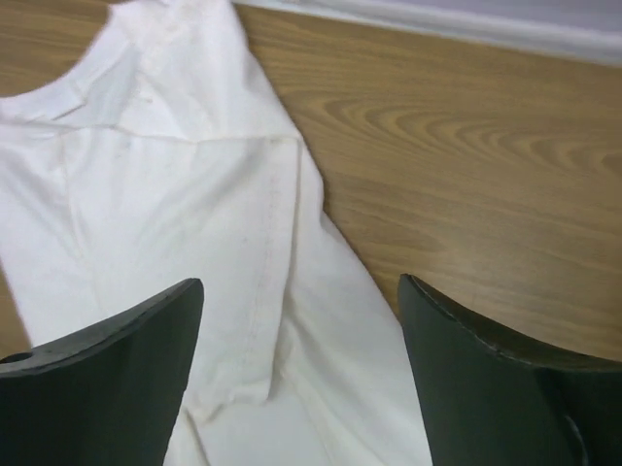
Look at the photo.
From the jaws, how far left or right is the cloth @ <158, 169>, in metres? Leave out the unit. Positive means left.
0.113
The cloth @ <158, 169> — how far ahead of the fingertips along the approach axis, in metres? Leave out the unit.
0.149
